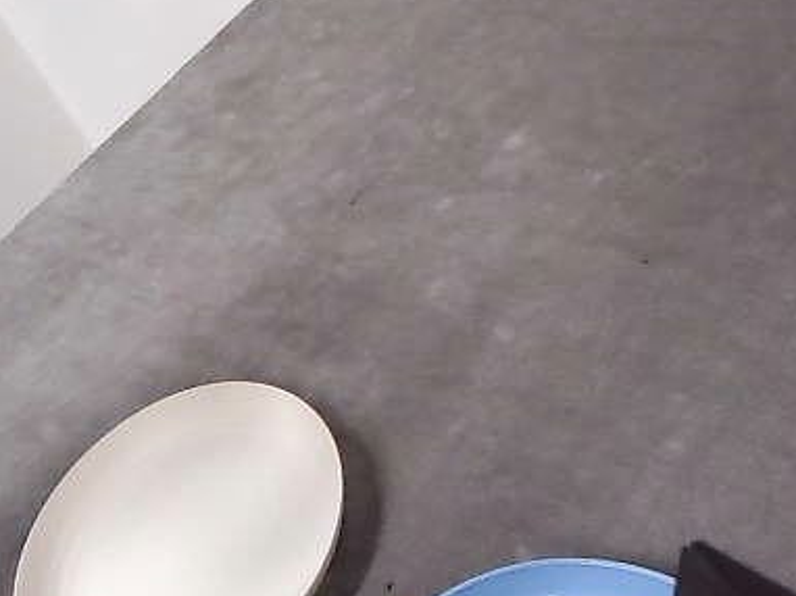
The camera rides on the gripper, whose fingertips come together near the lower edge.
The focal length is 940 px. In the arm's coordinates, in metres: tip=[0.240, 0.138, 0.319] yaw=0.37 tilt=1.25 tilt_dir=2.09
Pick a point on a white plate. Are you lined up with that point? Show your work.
White plate: pixel (186, 542)
Spot straight below the gripper: below the image
Error right in the image: about -0.208 m
Error up in the image: about 0.254 m
Image right, in the arm's axes = (cos(yaw), sin(yaw)) = (cos(0.37), sin(0.37)) = (0.932, 0.362)
Image up, in the arm's axes = (-sin(yaw), cos(yaw)) = (-0.362, 0.932)
Move = error right * image right + error up * image up = -0.208 * (0.932, 0.362) + 0.254 * (-0.362, 0.932) = (-0.286, 0.161) m
Target = tip + move = (0.240, 0.138) + (-0.286, 0.161) = (-0.046, 0.299) m
Distance to move = sqrt((-0.286)^2 + 0.161^2) = 0.328 m
Lined up (within 0.02 m)? 0.328 >= 0.02, so no
